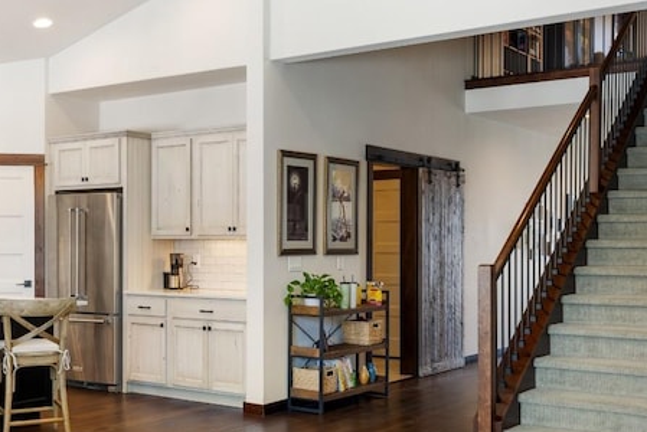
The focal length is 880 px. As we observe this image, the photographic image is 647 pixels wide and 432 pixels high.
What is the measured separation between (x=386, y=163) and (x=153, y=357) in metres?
2.81

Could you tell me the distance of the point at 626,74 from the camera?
7.95 metres

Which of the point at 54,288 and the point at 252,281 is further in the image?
the point at 54,288

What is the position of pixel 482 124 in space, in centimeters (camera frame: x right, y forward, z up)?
(182, 1021, 105)

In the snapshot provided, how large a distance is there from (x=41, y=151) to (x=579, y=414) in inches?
217

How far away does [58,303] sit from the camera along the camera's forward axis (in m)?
5.74

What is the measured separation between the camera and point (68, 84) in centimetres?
825

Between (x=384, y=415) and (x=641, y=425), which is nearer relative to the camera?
(x=641, y=425)

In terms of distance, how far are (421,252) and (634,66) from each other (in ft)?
8.58

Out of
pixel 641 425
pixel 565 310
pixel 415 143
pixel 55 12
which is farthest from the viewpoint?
pixel 415 143

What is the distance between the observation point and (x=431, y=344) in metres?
9.01

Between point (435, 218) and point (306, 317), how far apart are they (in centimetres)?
250

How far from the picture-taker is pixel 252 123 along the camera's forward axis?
22.7 ft

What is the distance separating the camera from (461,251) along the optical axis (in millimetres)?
9667

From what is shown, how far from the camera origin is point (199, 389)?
23.9ft

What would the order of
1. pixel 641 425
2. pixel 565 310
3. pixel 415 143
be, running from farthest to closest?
1. pixel 415 143
2. pixel 565 310
3. pixel 641 425

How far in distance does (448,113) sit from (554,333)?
3.98 metres

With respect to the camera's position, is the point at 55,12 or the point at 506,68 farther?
the point at 506,68

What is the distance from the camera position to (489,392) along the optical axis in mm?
5369

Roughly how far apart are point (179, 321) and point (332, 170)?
185 centimetres

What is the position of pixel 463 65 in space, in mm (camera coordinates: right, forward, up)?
(1542, 9834, 1662)

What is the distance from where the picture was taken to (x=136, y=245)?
791cm

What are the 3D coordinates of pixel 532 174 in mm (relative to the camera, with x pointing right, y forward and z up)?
(2651, 11280, 518)
